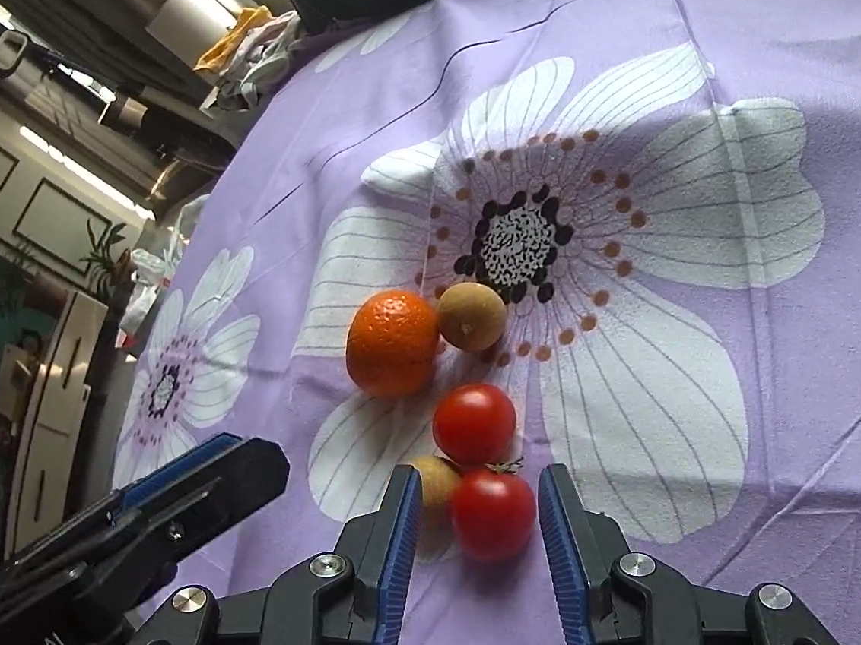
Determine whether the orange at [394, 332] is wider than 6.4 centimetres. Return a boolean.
False
